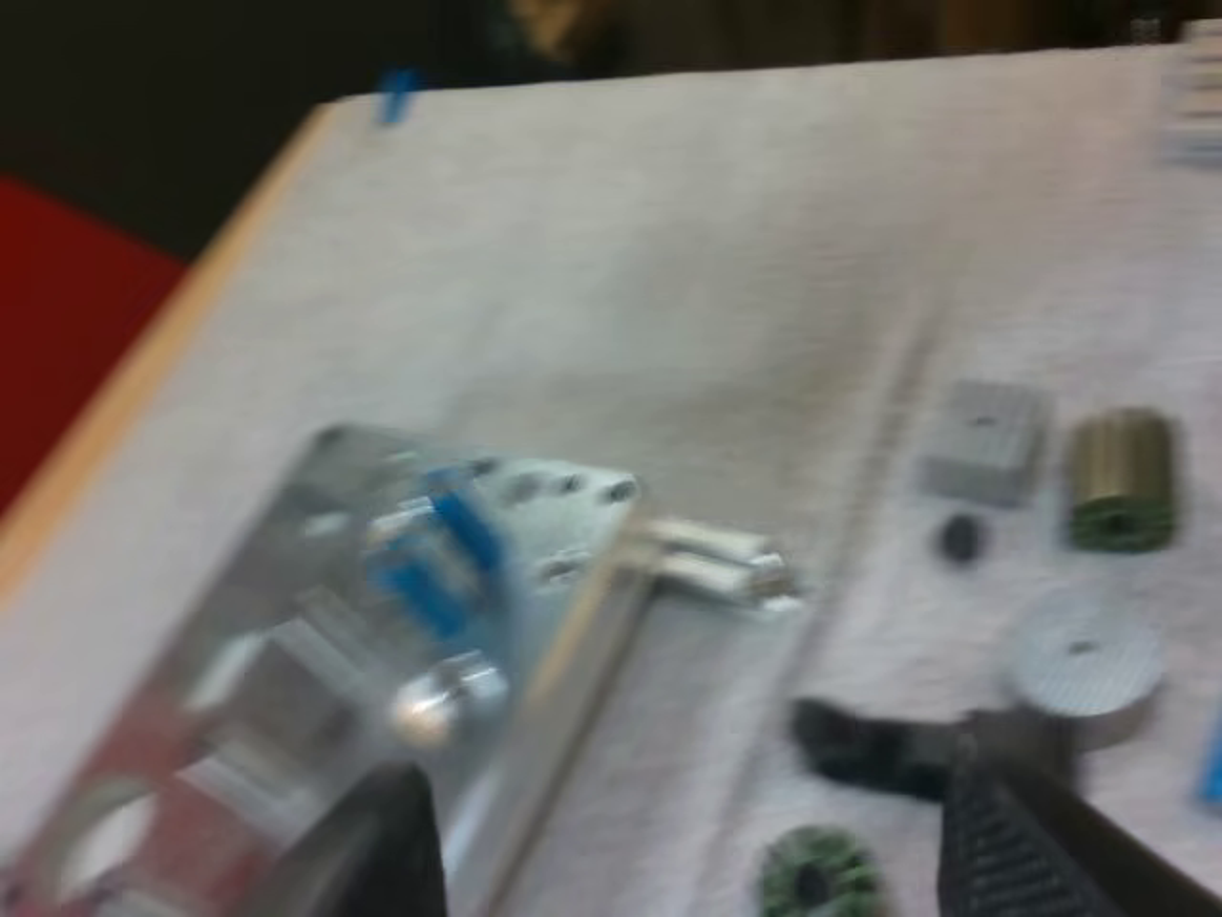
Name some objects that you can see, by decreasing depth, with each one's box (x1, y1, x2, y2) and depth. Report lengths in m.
blue clip: [380, 69, 418, 126], 0.808 m
silver metal plate: [15, 428, 659, 917], 0.447 m
gray metal block: [920, 380, 1048, 506], 0.444 m
black plastic part: [938, 514, 987, 565], 0.444 m
blue plastic part: [428, 472, 504, 575], 0.424 m
blue plastic part: [380, 539, 470, 642], 0.418 m
brass cylinder: [1069, 409, 1176, 552], 0.411 m
silver metal plate: [1006, 592, 1165, 749], 0.384 m
black plastic part: [790, 699, 1077, 800], 0.382 m
green gear: [756, 827, 886, 917], 0.360 m

